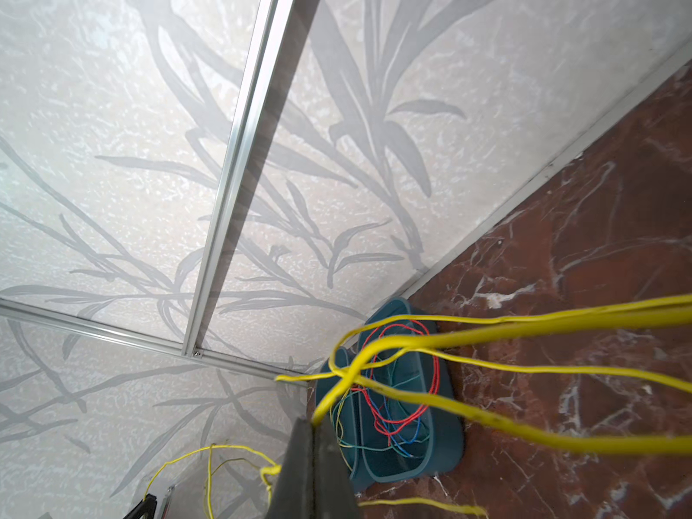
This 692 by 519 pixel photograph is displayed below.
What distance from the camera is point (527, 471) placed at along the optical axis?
0.332 meters

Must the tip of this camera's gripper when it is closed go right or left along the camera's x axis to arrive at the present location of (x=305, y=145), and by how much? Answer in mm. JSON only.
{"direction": "left", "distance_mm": 48}

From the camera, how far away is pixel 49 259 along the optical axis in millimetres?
563

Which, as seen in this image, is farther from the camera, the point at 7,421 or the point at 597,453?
the point at 7,421

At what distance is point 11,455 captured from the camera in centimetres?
54.8

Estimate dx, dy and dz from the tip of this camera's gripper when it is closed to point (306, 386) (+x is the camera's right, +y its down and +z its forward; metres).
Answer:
(-0.126, 0.350, 0.879)

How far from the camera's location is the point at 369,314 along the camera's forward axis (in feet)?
2.381

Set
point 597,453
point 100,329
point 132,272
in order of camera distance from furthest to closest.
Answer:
point 100,329, point 132,272, point 597,453

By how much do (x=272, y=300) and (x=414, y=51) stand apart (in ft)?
1.733

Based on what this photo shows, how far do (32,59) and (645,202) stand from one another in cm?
69.5

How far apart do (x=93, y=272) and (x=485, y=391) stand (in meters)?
0.787

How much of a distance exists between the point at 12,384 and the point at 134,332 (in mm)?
270

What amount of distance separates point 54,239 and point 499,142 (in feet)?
2.662

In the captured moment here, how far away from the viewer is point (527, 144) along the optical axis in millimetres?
428

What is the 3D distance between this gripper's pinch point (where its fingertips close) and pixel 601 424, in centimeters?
32.6

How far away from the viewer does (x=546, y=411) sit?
335 millimetres

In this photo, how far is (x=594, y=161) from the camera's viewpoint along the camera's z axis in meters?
0.374

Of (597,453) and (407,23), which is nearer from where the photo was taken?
(597,453)

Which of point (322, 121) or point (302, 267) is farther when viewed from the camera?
point (302, 267)

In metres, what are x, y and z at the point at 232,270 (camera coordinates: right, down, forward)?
(-0.247, 0.022, 0.605)

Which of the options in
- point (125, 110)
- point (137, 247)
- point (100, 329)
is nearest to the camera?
point (125, 110)

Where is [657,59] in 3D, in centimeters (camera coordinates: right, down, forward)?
(33.0, -20.2, 36.5)

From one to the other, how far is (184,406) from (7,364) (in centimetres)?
43.6

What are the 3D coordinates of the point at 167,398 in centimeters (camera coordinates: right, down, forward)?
(-50.3, 36.7, 75.9)

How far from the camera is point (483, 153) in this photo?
43.7 cm

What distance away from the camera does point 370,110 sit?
389 millimetres

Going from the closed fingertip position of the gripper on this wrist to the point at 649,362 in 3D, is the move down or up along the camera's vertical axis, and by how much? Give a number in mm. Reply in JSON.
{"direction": "down", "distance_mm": 31}
